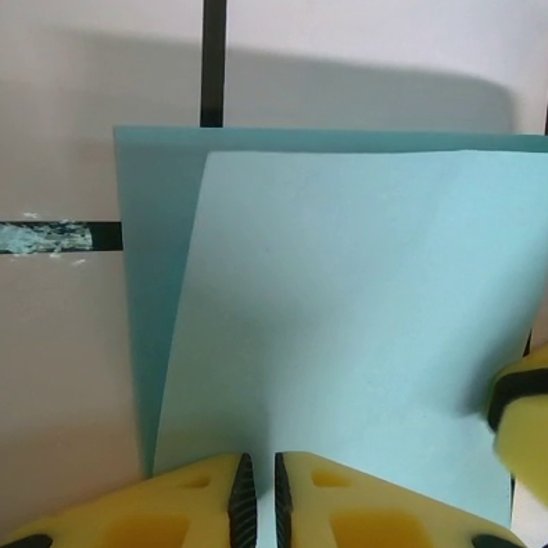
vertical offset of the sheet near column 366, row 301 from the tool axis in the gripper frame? up 2 centimeters
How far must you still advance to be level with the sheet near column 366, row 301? approx. 2 centimeters
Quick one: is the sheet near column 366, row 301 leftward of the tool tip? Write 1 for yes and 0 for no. 0
